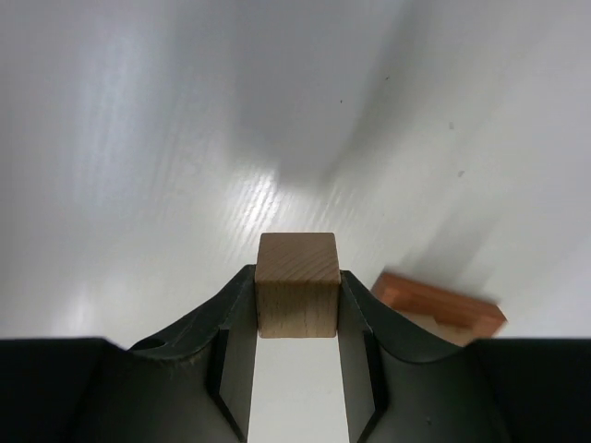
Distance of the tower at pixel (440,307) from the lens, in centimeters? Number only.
22.4
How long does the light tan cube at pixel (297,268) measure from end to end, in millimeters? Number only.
40
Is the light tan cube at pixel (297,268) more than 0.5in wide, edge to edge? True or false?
true
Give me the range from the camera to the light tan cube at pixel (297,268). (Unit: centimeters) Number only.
12.7
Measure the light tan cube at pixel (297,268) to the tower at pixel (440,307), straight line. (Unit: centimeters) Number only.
13.5
